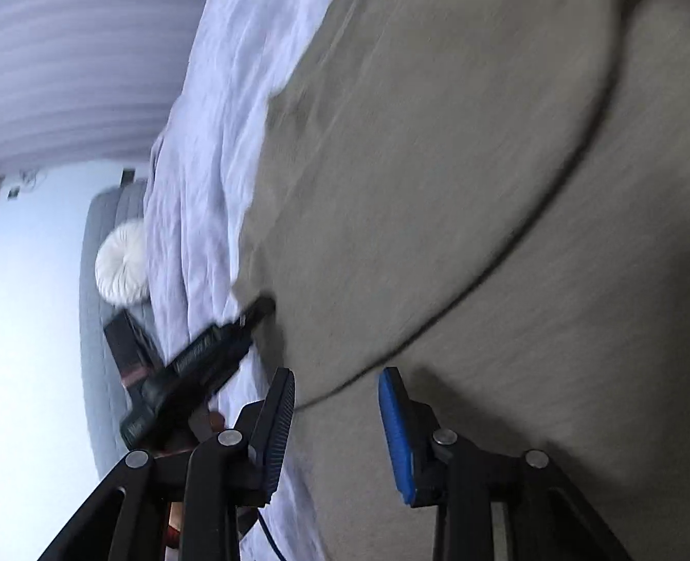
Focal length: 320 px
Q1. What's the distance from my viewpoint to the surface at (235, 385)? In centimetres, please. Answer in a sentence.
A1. The estimated depth of the surface at (235, 385) from the camera is 45.8 centimetres.

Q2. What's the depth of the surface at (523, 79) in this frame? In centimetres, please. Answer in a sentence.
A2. The camera sees the surface at (523, 79) at a depth of 8.2 centimetres.

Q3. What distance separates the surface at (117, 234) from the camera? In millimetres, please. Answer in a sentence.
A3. The distance between the lens and the surface at (117, 234) is 1105 millimetres.

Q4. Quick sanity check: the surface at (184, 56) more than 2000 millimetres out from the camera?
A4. nope

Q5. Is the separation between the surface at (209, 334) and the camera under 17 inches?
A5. yep

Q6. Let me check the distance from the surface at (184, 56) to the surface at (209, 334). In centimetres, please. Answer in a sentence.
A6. Going straight from the surface at (184, 56) to the surface at (209, 334) covers 170.7 centimetres.

